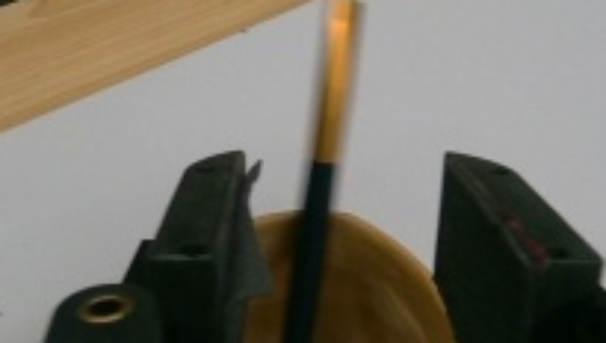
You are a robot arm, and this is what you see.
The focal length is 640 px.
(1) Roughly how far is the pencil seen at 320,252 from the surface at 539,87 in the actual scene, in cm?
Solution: 19.8
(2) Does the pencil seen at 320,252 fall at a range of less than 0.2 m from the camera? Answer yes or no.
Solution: Yes
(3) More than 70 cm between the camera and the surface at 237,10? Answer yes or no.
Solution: No
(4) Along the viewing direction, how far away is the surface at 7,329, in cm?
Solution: 20.8
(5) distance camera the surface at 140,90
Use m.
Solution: 0.276
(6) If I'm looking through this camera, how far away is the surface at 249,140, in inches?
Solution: 10.4
